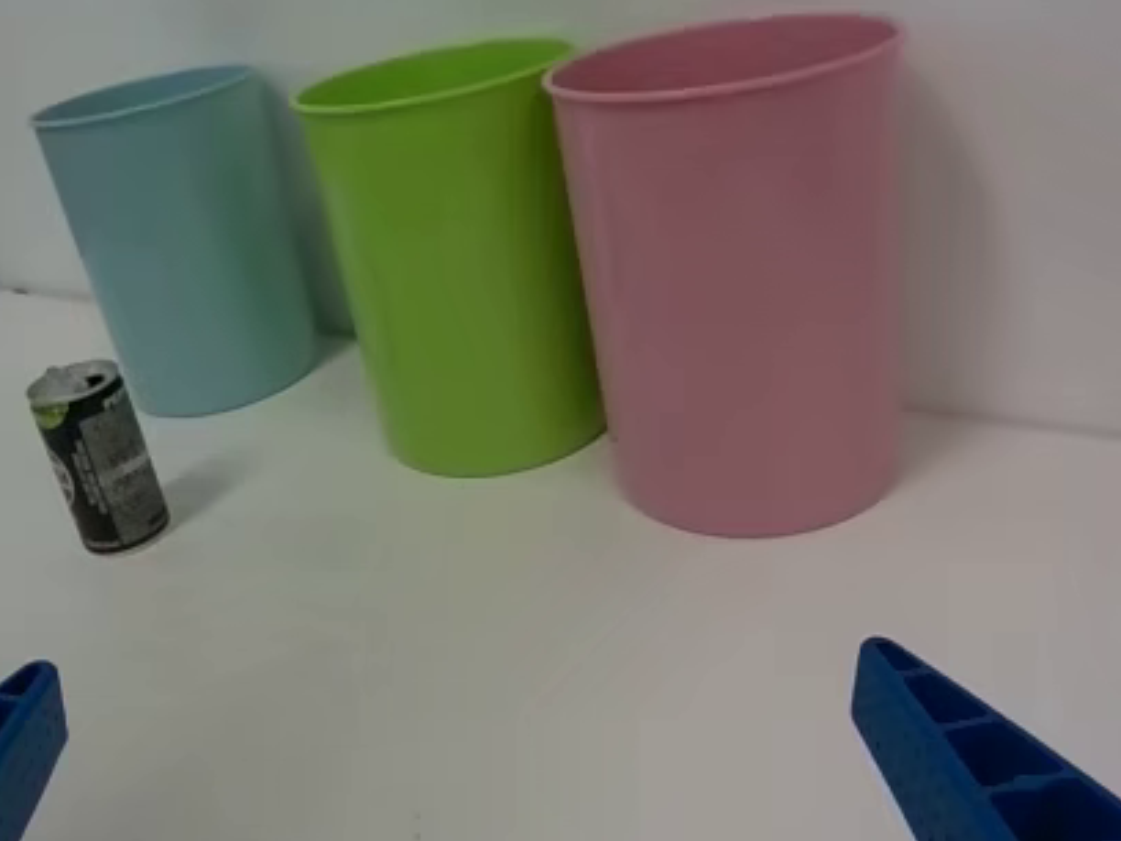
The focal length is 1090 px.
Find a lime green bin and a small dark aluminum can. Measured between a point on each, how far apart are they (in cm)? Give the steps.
Lime green bin: pixel (468, 251), depth ≈ 53.7 cm
Small dark aluminum can: pixel (97, 457), depth ≈ 58.6 cm
Difference in the image plane ≈ 22.7 cm
Depth difference = 58.6 - 53.7 = 4.9 cm
Distance = sqrt(difference in the image plane^2 + depth difference^2) = sqrt(22.7^2 + 4.9^2) = 23.2 cm
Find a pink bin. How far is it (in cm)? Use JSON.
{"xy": [748, 273], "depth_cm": 43.9}
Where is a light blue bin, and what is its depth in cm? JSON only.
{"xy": [179, 234], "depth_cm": 69.6}
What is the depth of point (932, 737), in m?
0.12
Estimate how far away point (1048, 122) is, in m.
0.47
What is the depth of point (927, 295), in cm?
54.4
